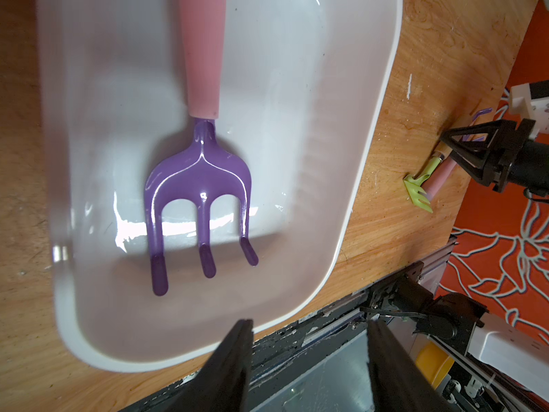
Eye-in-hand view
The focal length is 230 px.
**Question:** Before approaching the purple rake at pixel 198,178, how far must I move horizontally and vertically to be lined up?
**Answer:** 7.3 cm to the left, 2.9 cm up

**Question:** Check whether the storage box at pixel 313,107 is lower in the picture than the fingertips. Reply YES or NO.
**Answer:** NO

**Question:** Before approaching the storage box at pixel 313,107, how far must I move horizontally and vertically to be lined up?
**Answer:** 0.6 cm to the right, 6.4 cm up

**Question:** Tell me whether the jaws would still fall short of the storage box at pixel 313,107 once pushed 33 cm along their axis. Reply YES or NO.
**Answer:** NO

